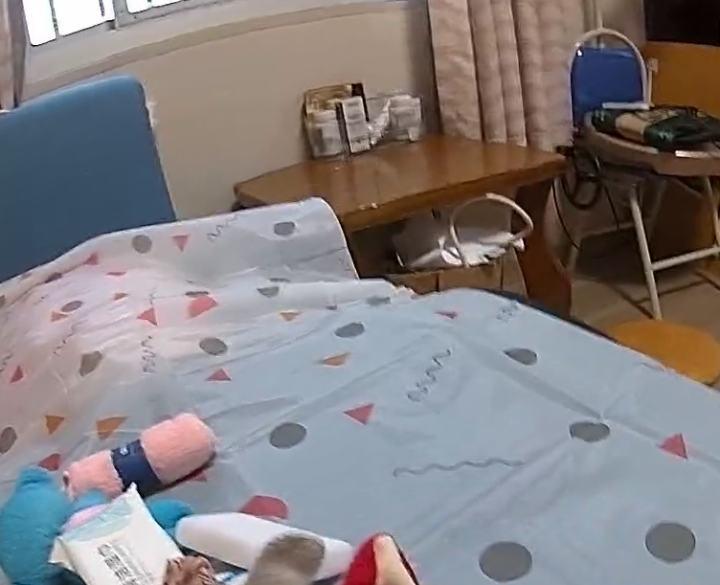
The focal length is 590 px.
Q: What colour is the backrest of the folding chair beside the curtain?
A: Blue
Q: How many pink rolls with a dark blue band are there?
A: One
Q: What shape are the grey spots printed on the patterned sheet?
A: Round
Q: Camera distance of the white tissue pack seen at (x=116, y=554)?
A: 12.4 inches
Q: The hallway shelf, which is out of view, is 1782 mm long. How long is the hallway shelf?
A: The hallway shelf is 1782 mm long.
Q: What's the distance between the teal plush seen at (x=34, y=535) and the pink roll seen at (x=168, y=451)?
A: 4.9 inches
